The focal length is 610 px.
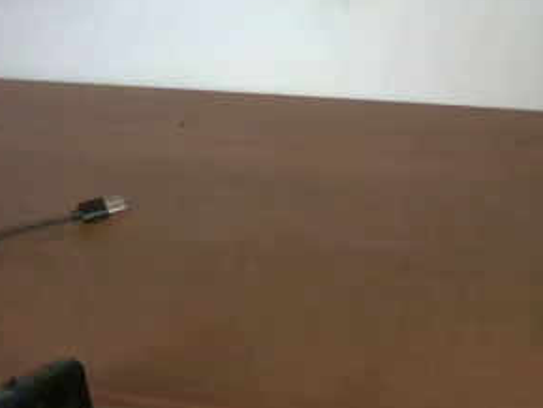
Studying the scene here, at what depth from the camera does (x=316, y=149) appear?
1.738ft

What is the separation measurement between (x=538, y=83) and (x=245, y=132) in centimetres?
29.0

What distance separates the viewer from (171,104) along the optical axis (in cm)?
62.7

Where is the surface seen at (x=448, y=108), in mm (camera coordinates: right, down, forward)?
(177, -96, 590)

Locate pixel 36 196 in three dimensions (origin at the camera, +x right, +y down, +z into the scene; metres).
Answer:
(-0.169, -0.007, 0.492)

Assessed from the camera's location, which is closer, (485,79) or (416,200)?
(416,200)

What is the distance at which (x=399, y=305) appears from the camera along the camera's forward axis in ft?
1.172

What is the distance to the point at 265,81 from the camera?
635mm

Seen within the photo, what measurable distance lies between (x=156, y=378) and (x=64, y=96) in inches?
16.13

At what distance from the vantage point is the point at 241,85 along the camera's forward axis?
0.644 meters

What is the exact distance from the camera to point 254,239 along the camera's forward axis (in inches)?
16.72

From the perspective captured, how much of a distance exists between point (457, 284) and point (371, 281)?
5.4cm

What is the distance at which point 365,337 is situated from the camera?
13.31 inches

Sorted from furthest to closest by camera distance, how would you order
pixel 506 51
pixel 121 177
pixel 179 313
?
pixel 506 51 → pixel 121 177 → pixel 179 313

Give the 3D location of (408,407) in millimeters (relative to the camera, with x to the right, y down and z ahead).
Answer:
(68, 99, 296)

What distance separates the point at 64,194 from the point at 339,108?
25.9 cm

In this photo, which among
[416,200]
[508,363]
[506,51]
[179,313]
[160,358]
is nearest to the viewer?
[508,363]

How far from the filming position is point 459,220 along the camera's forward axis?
42.6 cm

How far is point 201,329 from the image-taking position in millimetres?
355

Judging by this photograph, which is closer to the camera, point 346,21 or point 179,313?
point 179,313

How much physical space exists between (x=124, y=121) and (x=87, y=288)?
24.1cm

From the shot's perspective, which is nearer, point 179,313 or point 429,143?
point 179,313

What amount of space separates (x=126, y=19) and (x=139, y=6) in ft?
0.069
